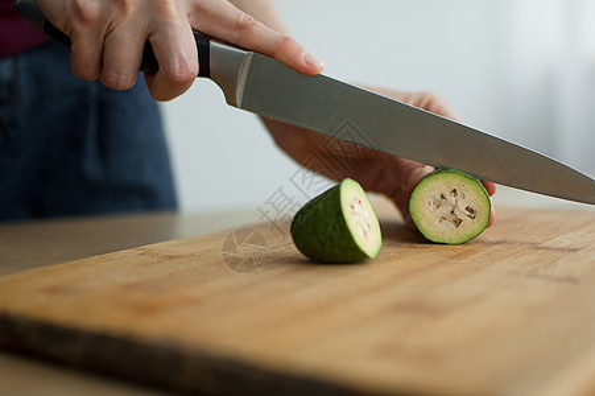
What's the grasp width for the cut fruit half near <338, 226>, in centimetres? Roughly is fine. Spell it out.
four centimetres

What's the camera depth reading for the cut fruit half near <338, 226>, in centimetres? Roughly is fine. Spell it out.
fifty centimetres

